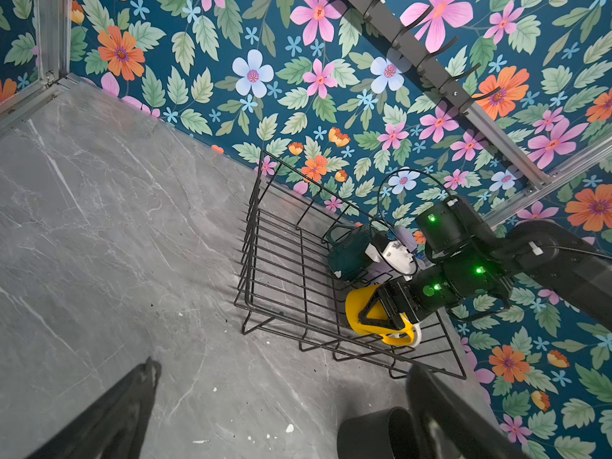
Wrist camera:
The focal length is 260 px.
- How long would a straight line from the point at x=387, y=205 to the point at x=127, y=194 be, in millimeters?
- 719 mm
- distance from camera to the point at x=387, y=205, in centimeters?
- 85.8 cm
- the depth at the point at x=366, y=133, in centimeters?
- 68.0 cm
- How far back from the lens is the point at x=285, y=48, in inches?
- 20.8 in
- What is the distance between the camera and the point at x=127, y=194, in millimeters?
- 401 mm
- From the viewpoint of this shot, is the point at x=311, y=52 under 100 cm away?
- yes
